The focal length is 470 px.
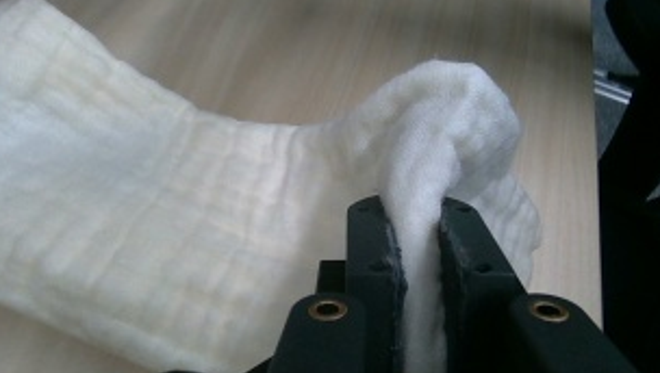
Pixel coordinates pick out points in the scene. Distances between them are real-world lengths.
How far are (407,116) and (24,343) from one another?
14.5 cm

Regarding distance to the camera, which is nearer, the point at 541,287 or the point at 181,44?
the point at 541,287

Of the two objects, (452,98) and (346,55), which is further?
(346,55)

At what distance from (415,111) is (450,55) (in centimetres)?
15.9

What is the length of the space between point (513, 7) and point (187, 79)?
0.675ft

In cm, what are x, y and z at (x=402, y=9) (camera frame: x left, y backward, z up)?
(-4.3, -27.7, 10.4)

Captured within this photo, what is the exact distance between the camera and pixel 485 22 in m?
0.283

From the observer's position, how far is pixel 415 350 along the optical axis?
0.285 feet

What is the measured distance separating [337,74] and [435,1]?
93 millimetres

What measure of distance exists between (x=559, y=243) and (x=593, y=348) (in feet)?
0.549

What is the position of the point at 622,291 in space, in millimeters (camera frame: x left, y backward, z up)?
(-189, -286, -68)

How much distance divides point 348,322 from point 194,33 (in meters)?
0.212

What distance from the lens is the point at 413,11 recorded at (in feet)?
0.909

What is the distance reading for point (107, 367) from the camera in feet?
0.526

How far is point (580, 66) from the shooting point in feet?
0.908

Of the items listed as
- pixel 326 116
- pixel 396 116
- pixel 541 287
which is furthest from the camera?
pixel 326 116

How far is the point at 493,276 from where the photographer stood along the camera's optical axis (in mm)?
73

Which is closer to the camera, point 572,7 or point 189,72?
point 189,72

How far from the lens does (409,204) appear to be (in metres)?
0.101

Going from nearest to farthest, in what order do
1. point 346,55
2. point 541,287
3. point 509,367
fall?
point 509,367 → point 541,287 → point 346,55

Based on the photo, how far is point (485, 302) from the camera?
0.242 ft

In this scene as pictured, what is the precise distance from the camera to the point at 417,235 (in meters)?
0.097

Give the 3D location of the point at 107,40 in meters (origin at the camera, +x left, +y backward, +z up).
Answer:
(0.104, -0.232, 0.069)
